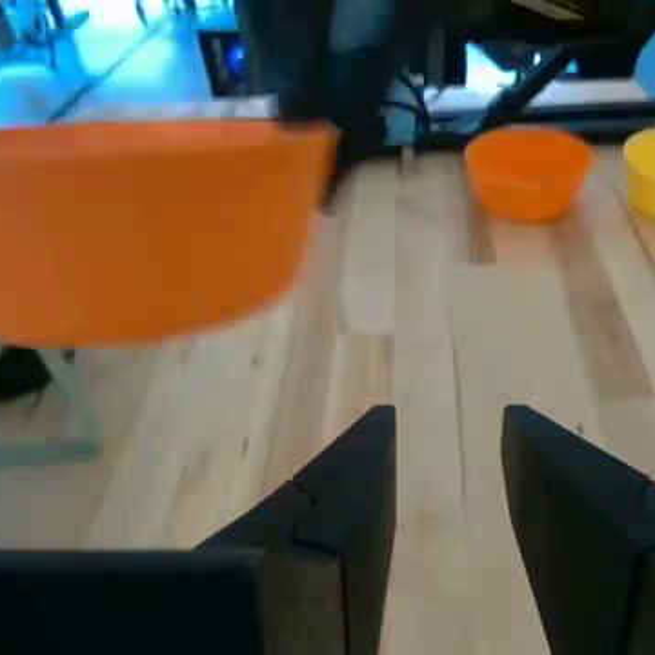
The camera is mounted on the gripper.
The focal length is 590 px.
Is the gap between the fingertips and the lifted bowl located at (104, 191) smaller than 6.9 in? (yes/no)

yes

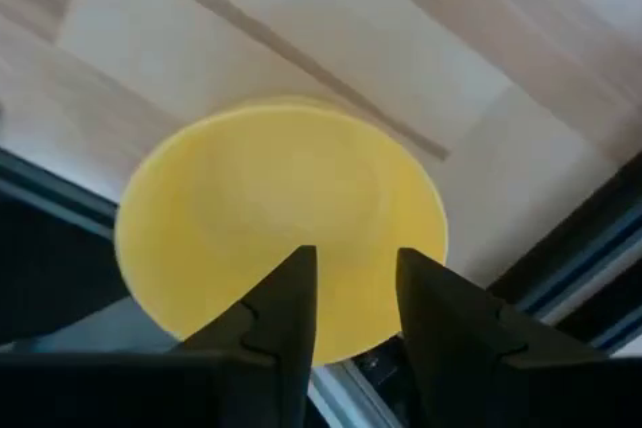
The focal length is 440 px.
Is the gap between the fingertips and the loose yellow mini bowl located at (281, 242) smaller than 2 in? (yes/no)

no

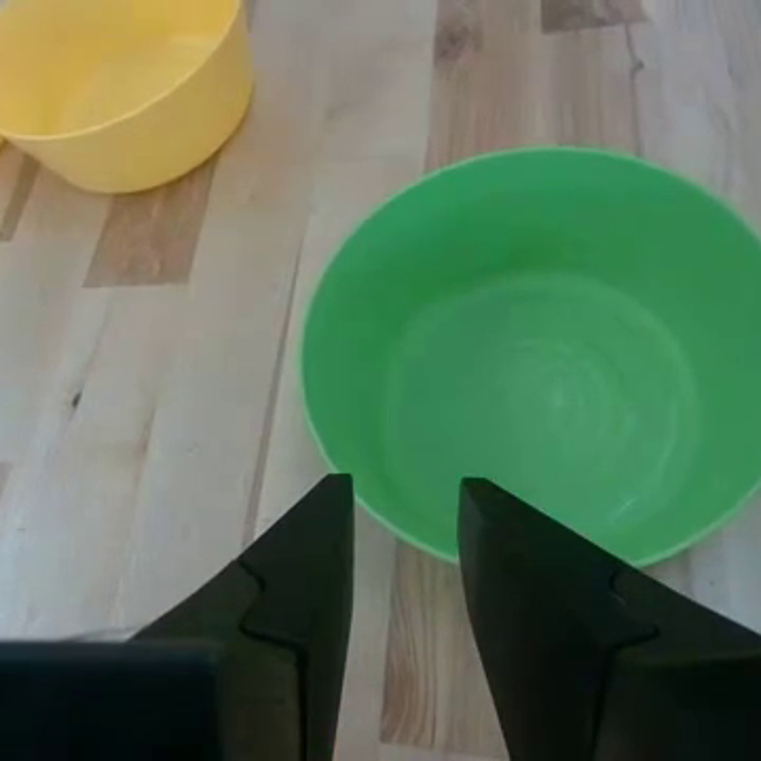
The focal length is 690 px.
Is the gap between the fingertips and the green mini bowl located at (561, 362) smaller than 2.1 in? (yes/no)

no

